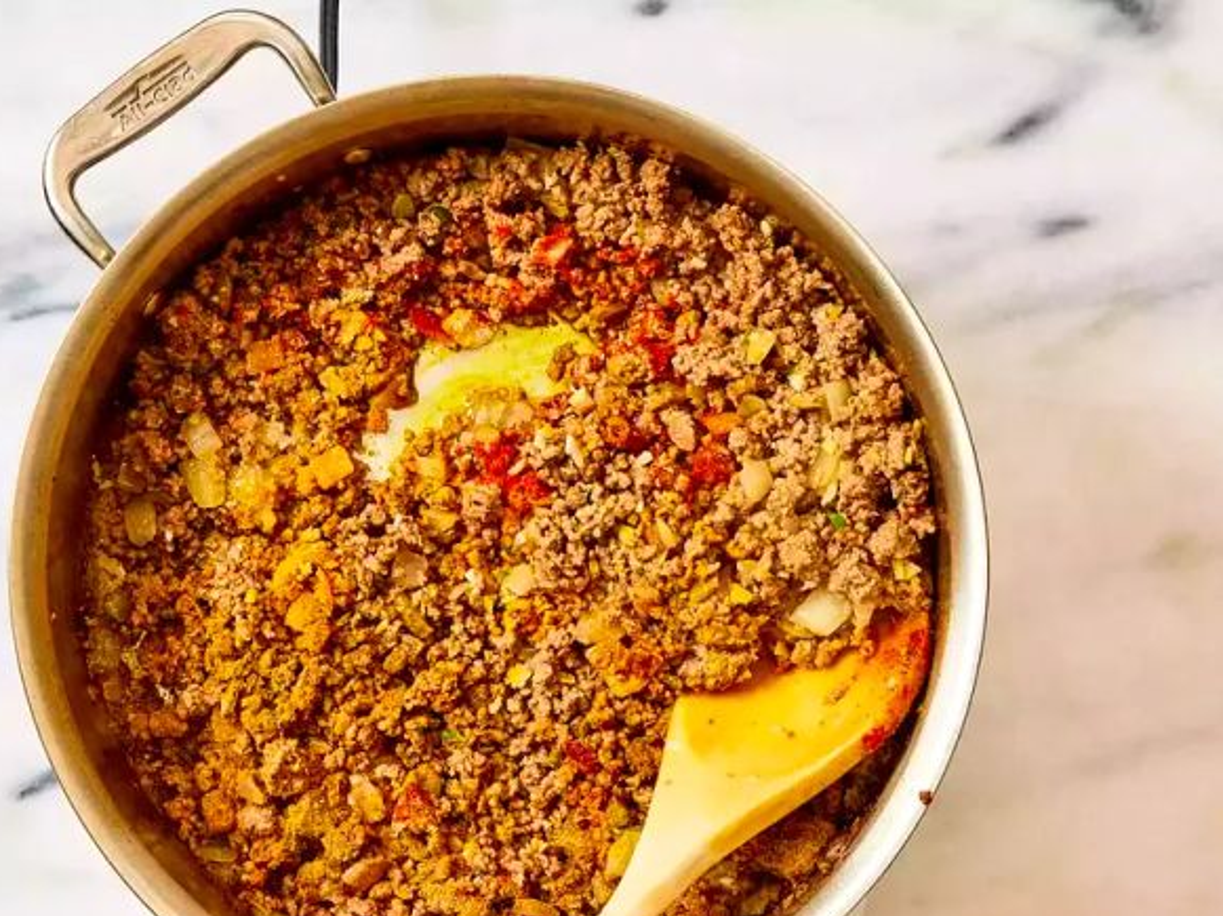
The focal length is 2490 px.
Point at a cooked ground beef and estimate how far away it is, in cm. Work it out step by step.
Location: (489, 552)
Edge pixels: (224, 887), (760, 211)
Size in the image = √((760 − 224)² + (887 − 211)²) = 863 px
Real size ≈ 26.4 cm
Distance from the camera = focal length × real size ÷ size in the image = 2490 × 26.4 ÷ 863 = 76.2 cm
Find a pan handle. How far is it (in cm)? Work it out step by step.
Location: (158, 104)
Edge pixels: (47, 190), (278, 22)
Size in the image = √((278 − 47)² + (190 − 22)²) = 286 px
Real size ≈ 8.5 cm
Distance from the camera = focal length × real size ÷ size in the image = 2490 × 8.5 ÷ 286 = 74.0 cm
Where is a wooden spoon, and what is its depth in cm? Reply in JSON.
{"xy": [723, 807], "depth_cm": 72.9}
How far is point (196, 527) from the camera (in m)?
0.78
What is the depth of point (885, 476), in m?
0.75
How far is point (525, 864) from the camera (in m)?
0.76
